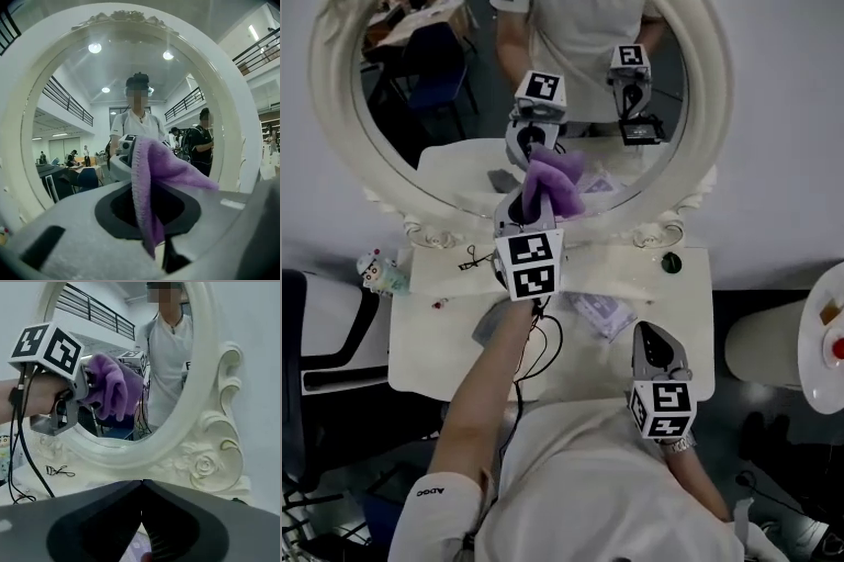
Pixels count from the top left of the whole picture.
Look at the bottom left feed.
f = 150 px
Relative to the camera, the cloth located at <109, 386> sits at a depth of 31.8 centimetres.
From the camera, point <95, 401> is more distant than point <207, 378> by 8.2 centimetres.
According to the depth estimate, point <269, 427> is 24.1 centimetres from the camera.
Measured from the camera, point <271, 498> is 27.5 centimetres away.
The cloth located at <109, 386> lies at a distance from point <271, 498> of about 47.8 centimetres.
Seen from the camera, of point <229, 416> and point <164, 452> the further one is point <164, 452>.
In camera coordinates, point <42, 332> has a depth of 16.3 centimetres.
